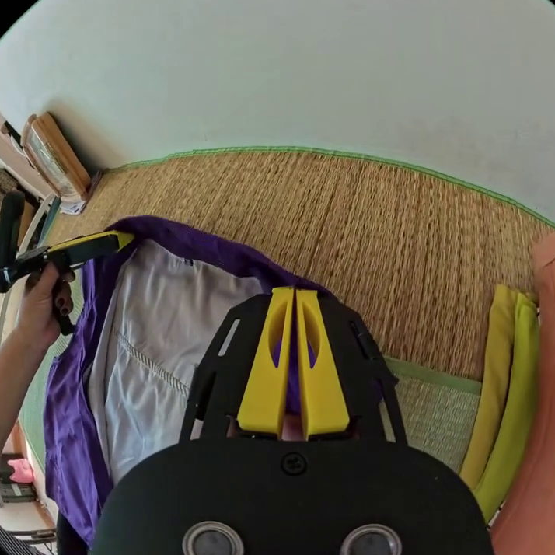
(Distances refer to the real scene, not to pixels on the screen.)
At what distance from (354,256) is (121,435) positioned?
40.9cm

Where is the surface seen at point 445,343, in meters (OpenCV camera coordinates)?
(0.174, 0.066, 0.177)

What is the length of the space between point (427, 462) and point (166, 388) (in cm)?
27.2

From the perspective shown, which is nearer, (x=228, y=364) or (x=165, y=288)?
(x=228, y=364)

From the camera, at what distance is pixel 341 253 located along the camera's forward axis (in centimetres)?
24.5

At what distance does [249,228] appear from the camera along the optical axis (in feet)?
0.962

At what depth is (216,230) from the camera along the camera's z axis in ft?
1.010

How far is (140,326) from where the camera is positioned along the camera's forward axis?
27.5 cm

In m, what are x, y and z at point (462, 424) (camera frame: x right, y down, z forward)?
(0.186, 0.145, 0.136)

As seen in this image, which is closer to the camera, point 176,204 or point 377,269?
point 377,269

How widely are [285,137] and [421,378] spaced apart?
38.3 centimetres

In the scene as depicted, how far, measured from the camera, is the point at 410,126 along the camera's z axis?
0.214 meters

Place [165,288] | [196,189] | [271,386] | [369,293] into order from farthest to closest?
[196,189] → [165,288] → [369,293] → [271,386]

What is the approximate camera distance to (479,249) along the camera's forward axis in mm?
199

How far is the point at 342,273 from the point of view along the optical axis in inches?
9.27

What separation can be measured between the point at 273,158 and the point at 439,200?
260mm

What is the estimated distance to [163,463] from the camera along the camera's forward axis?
0.129 feet

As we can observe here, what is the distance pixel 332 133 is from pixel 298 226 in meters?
0.160

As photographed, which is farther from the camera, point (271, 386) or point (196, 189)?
point (196, 189)

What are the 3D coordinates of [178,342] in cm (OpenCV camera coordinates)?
(-12.5, 7.9, 25.0)

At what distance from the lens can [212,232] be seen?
1.015ft

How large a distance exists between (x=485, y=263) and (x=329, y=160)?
260mm

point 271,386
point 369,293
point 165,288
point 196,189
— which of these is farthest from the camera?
point 196,189
